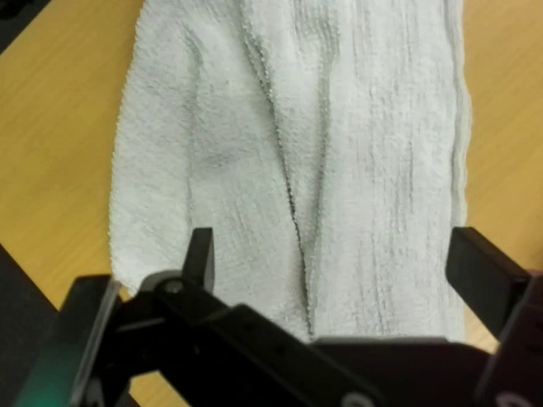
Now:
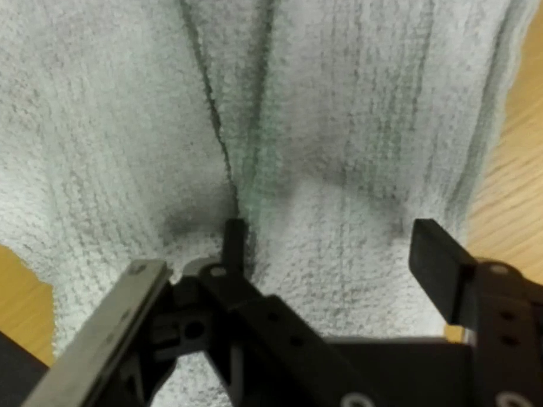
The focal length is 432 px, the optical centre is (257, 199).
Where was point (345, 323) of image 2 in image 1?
hidden
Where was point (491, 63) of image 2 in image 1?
[456, 176]
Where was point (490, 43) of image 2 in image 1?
[453, 165]
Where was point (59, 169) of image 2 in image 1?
hidden
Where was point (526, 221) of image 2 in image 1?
hidden
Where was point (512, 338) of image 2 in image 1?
on the gripper
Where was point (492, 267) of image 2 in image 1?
on the gripper
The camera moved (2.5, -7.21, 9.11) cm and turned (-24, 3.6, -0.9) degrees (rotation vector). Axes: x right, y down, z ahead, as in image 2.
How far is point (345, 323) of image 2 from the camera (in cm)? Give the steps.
Same point in image 1: hidden, so can't triangulate
Depth ≈ 18.4 cm
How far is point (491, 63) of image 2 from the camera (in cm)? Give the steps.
Same point in image 1: (456, 176)
Lens distortion: small
Corrected for the turn = (456, 176) rotated by (24, -3.6, 0.9) degrees = (447, -15)
Disparity in y = -15 - 63 = -78 px
Pixels from centre = -15 - 199 = -214 px
Depth = (focal length * move down - pixels from centre * move ahead) / disparity = (432 * (-7.21) - (-214) * 9.11) / (-78) = (-3114.72 - (-1949.54)) / (-78) = -1165.18 / (-78) = 14.9 cm
